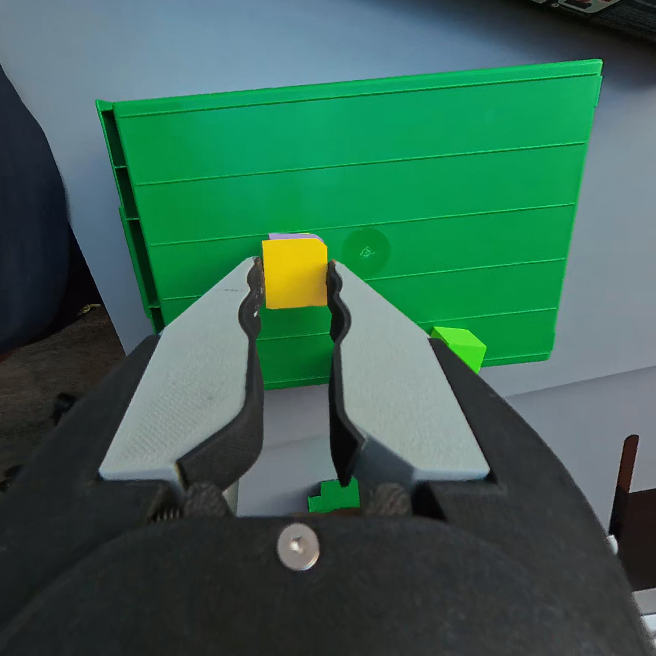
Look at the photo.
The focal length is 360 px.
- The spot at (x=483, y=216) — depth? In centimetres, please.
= 22.3
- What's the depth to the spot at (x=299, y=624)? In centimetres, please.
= 4.6
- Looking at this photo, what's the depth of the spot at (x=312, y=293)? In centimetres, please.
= 14.7
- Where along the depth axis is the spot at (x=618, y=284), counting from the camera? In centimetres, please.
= 37.9
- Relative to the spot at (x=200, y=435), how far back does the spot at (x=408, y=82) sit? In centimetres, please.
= 11.8
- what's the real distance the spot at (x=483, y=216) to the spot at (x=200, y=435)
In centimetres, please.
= 21.4
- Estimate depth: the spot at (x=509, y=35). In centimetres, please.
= 27.1
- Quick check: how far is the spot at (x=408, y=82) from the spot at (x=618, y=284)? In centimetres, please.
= 32.0
